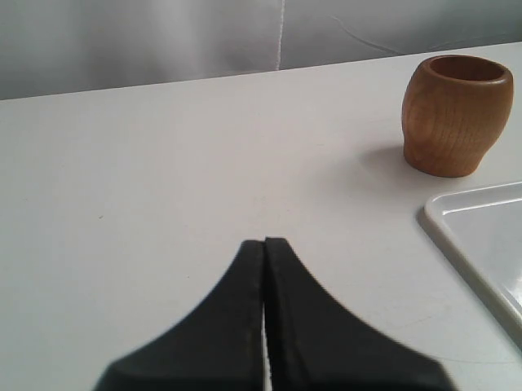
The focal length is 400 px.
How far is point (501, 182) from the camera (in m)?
0.39
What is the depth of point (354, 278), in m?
0.32
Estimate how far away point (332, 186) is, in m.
0.41
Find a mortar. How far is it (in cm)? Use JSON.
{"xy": [456, 114], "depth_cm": 35.3}
